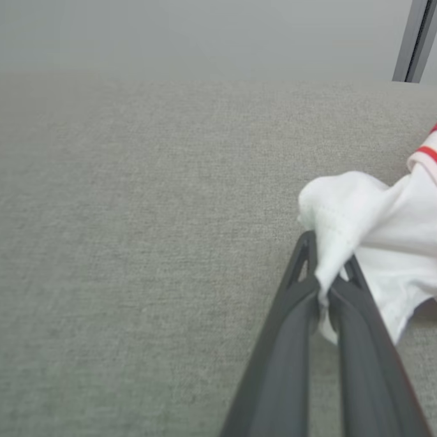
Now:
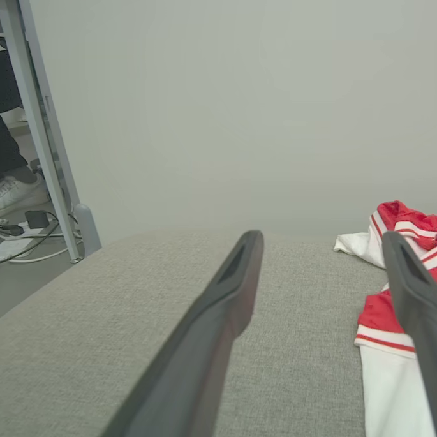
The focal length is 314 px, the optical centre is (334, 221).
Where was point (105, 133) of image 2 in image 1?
out of view
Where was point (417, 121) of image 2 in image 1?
out of view
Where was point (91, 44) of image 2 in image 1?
out of view
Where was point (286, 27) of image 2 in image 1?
out of view
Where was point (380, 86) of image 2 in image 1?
out of view
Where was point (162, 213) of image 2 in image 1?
[23, 70]
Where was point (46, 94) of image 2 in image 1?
out of view
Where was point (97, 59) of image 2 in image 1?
out of view
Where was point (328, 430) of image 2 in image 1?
[201, 246]
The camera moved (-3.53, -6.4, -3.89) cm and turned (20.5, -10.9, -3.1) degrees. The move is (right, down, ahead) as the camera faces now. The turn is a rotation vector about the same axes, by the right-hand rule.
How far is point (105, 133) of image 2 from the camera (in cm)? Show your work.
Match in image 1: out of view, so can't triangulate
Estimated depth ≈ 68.9 cm
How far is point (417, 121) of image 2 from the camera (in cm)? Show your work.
Match in image 1: out of view, so can't triangulate
Estimated depth ≈ 62.3 cm
